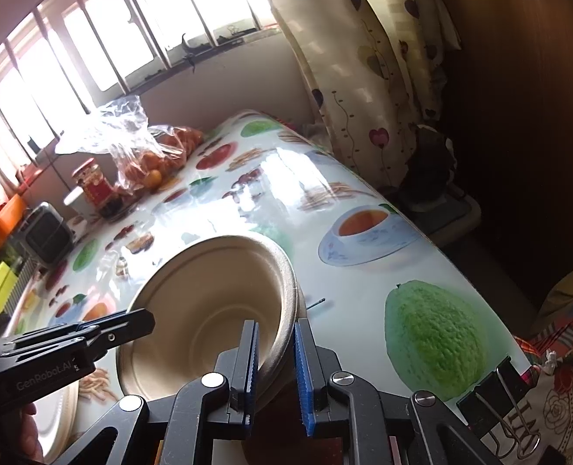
> Based on this photo, what's the distance between the bowls located at 207,302 and pixel 370,168?
45.5 cm
> Based on this photo, what's the distance between pixel 363,164 and the plate located at 64,406?
62.6 cm
> Based on this photo, what's the distance between pixel 382,255 and pixel 463,350?
10.1 cm
> Based on this photo, what's the distance between pixel 294,295 and pixel 86,280?
40.5 cm
